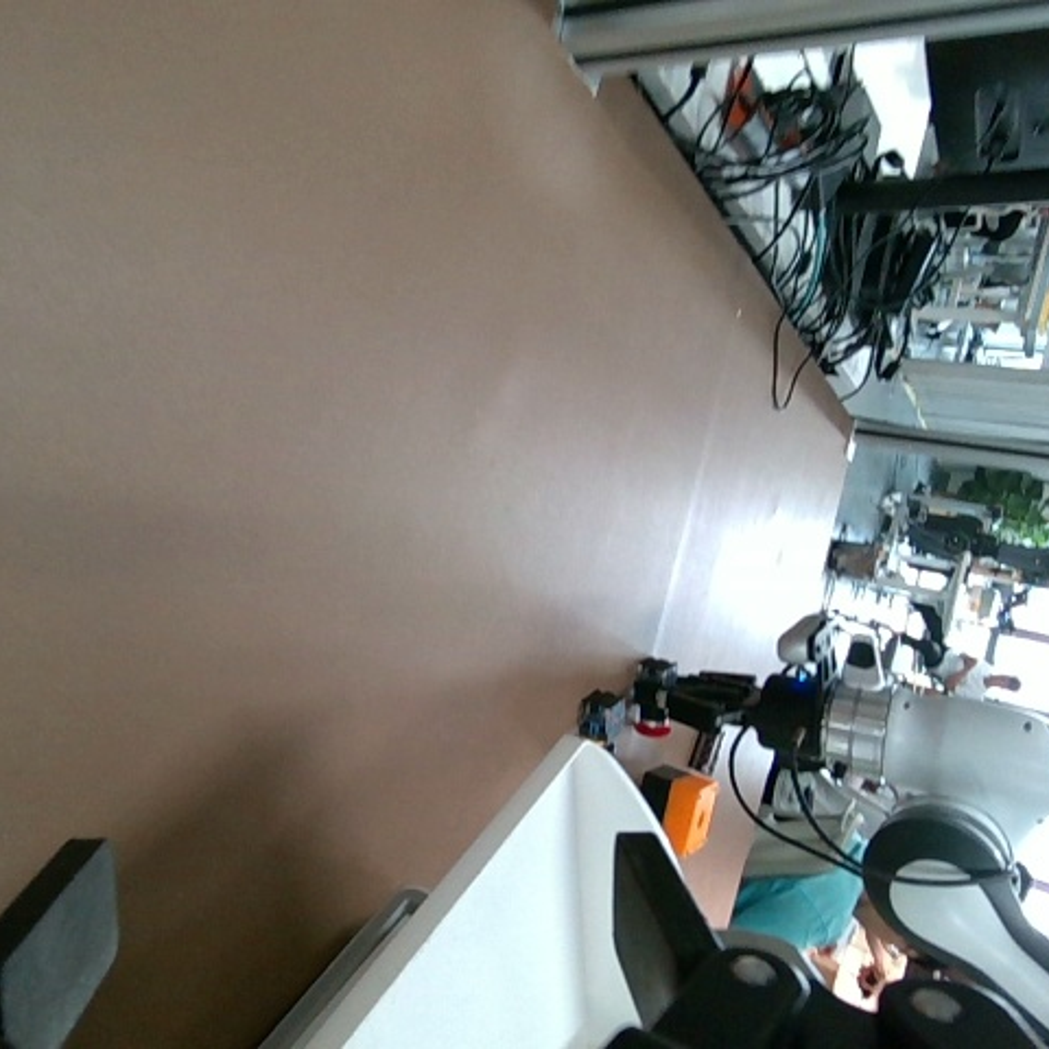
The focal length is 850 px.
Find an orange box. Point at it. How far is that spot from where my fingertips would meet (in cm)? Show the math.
Where the fingertips would meet: at (368, 854), depth ≈ 16.4 cm
Orange box: at (680, 796), depth ≈ 95.9 cm
Ahead = object depth − fingertip depth = 95.9 − 16.4 = 79.5 cm
Right of the fingertips ≈ 30.4 cm
Down from the fingertips ≈ 23.6 cm
Straight-line distance = √(ahead² + right² + down²) = √(79.5² + 30.4² + 23.6²) = 88.3 cm
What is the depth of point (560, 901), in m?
0.452
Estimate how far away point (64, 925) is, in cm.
13.0
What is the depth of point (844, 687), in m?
0.708
